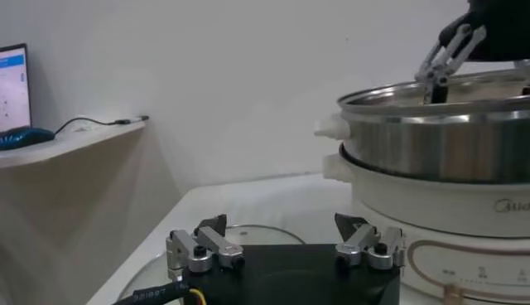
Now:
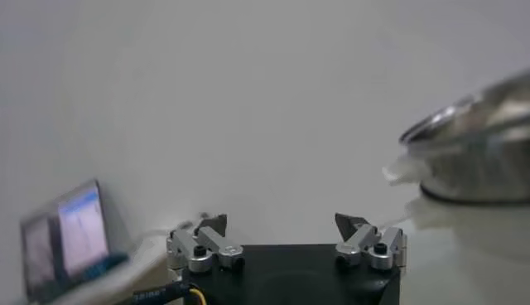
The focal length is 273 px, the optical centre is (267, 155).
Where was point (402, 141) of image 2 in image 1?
[339, 101]
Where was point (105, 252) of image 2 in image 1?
[28, 126]
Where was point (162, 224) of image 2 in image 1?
[98, 114]
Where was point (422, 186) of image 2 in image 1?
[342, 144]
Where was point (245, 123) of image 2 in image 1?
[209, 36]
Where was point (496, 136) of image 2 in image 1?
[405, 118]
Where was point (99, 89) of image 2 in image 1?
out of view
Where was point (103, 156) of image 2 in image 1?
[37, 18]
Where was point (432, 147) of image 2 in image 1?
[359, 112]
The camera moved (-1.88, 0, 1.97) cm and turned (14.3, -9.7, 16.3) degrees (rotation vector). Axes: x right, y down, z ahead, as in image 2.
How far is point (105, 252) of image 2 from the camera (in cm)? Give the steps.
Same point in image 1: (28, 126)
Lens distortion: small
Without the rotation = (28, 126) rotated by (-14.3, 9.7, -16.3) degrees = (104, 250)
Shift in y = 250 - 252 = -2 px, too small to triangulate
Depth by eye ≈ 79.7 cm
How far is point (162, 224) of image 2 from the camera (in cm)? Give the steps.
Same point in image 1: (98, 114)
Lens distortion: small
Without the rotation = (98, 114) rotated by (-14.3, 9.7, -16.3) degrees = (159, 222)
Shift in x = 159 - 162 = -3 px, too small to triangulate
Depth by eye ≈ 78.9 cm
